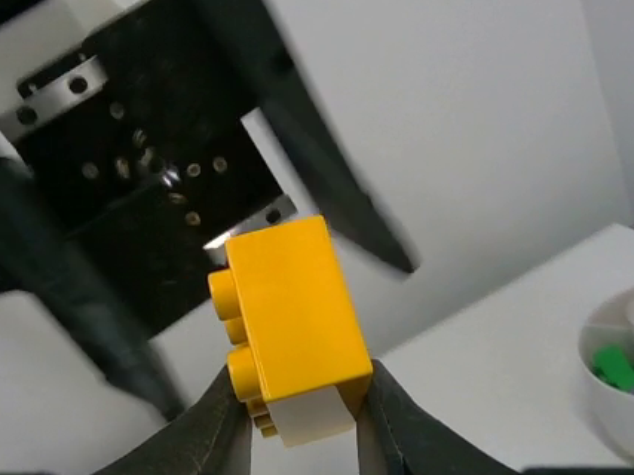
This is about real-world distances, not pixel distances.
The estimated distance from the spot at (302, 118) to the spot at (560, 374) is 0.489 m.
The vector from the spot at (207, 401) to the spot at (361, 413) has a length of 0.033 m.
From where the picture was taken, the spot at (560, 374) is about 0.573 m away.
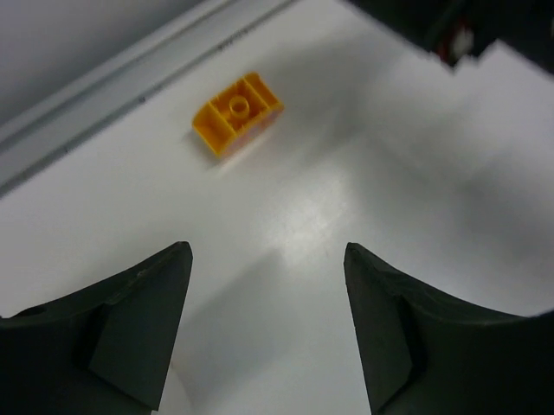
The estimated distance from the spot at (396, 379) to the spot at (448, 114) is 0.275 m.
The vector from the spot at (251, 273) to the spot at (161, 235) has a length of 0.073 m.
From where the picture was taken, the spot at (251, 273) is about 0.258 m away.
